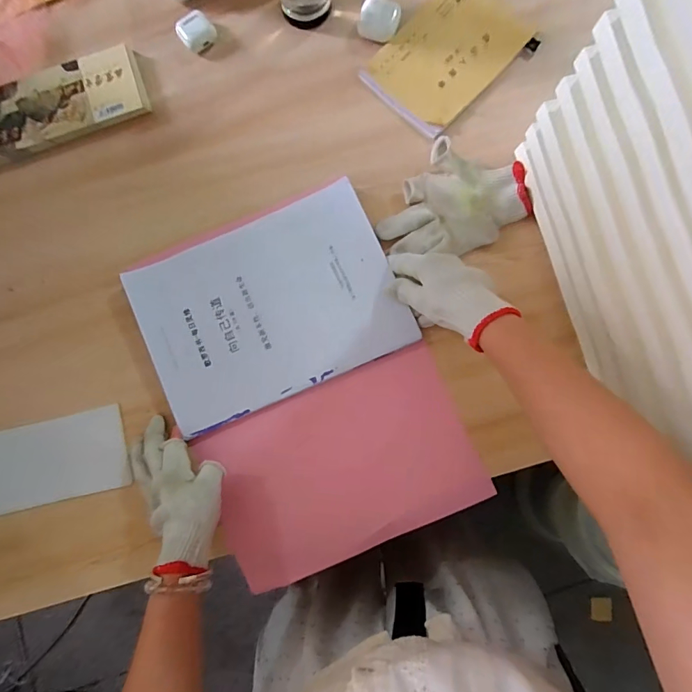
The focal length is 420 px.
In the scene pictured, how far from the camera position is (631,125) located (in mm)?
336

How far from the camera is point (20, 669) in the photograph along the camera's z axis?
118.4 cm

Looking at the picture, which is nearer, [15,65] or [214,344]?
[214,344]

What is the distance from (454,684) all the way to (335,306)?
356mm

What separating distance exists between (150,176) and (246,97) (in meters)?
0.167

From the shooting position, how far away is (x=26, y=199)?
492 mm

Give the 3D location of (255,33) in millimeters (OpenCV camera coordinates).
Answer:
(-121, -414, 560)

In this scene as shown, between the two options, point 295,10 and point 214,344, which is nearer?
point 214,344

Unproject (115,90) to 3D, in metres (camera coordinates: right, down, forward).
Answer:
(-0.298, -0.328, 0.535)

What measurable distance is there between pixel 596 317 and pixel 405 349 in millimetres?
196

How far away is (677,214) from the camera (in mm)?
314

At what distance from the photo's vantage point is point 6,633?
1.424 metres

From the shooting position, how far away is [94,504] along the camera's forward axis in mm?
470

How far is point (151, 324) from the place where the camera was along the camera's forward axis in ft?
1.576

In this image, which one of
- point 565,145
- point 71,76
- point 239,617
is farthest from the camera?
point 239,617

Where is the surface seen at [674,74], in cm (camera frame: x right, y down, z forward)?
(21.8, -18.0, 29.0)

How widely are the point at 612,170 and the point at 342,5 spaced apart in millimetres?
428

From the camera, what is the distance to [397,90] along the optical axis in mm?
535

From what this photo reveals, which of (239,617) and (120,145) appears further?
(239,617)

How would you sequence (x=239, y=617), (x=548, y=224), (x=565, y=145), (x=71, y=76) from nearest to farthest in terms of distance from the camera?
(x=565, y=145)
(x=548, y=224)
(x=71, y=76)
(x=239, y=617)

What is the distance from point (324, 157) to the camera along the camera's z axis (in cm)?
54.9

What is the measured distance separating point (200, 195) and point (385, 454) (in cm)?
40.3

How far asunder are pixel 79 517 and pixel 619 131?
665mm
